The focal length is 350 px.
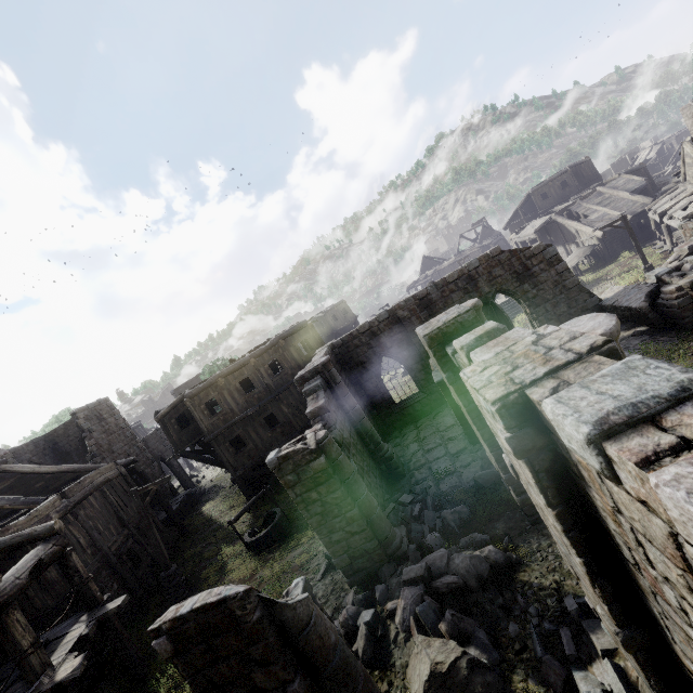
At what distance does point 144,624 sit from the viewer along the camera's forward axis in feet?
42.6

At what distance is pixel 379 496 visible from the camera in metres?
12.3

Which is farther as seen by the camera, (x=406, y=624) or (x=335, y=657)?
(x=406, y=624)

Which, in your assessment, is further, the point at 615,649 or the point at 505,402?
the point at 615,649

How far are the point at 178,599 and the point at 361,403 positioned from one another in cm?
1118

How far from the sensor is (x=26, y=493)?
57.4 ft

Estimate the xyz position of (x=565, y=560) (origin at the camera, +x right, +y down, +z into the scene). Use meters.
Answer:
(3.12, 3.04, 4.93)

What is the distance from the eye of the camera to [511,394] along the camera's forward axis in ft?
11.3

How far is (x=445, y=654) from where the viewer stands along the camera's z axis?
18.7ft

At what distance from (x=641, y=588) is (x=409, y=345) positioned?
15263 millimetres

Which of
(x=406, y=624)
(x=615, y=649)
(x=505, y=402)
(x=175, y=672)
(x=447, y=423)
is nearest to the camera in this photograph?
(x=505, y=402)

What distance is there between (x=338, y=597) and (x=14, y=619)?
7.39 meters

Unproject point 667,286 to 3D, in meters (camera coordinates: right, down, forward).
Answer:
(12.21, -2.29, 13.18)

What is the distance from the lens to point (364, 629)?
7.31m

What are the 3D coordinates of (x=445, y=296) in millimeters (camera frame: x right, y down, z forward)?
(5111, -2597, 17875)

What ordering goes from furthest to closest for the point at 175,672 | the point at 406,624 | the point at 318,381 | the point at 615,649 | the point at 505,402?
1. the point at 318,381
2. the point at 175,672
3. the point at 406,624
4. the point at 615,649
5. the point at 505,402

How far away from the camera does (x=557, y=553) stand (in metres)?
7.50

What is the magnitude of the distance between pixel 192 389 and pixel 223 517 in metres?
8.34

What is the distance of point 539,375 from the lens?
3.43m

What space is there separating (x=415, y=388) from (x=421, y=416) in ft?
34.0

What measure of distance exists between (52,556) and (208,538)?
11452 millimetres

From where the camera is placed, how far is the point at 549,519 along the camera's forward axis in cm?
415

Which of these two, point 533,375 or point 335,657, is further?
point 335,657
